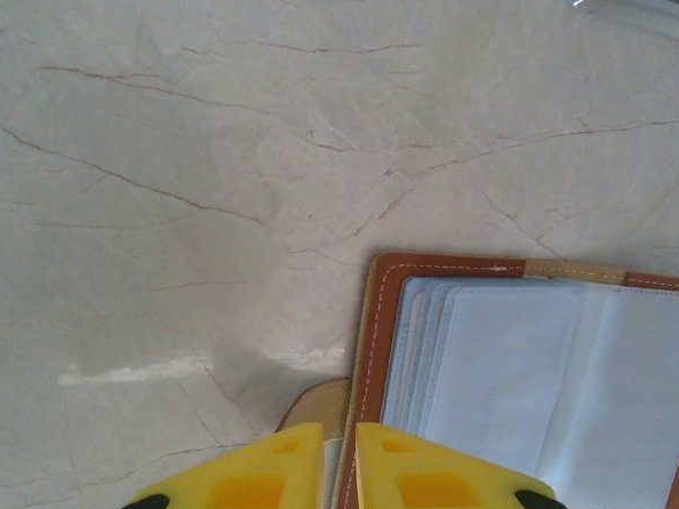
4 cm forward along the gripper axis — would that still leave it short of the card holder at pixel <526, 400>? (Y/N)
Y
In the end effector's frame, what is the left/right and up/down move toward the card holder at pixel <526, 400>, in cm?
Go 6.5 cm right and 3.4 cm down.
